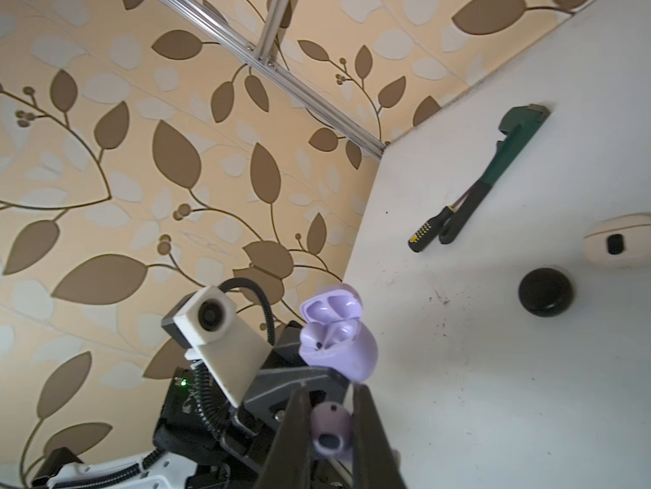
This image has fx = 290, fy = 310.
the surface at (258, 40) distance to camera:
74.7 centimetres
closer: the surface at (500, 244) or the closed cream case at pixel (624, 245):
the closed cream case at pixel (624, 245)
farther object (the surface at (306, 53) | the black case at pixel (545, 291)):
the surface at (306, 53)
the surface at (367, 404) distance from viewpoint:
8.3 centimetres
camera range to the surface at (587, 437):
24.0 centimetres
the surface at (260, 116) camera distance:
77.7 centimetres
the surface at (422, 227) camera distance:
50.1 centimetres
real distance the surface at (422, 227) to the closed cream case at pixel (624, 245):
26.8 centimetres
